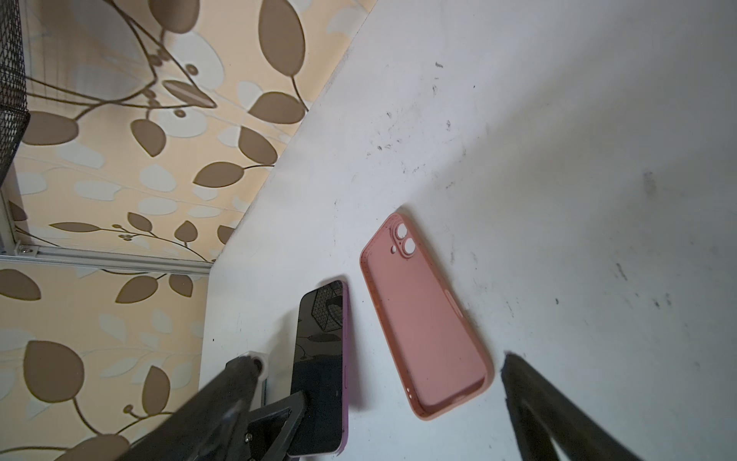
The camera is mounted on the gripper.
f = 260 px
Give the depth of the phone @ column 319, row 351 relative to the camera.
About 280 mm.
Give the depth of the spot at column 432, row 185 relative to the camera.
About 235 mm.
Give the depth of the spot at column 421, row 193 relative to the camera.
About 244 mm.
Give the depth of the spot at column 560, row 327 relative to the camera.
About 148 mm.
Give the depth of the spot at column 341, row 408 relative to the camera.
About 231 mm.
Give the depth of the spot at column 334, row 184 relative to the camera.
About 366 mm.
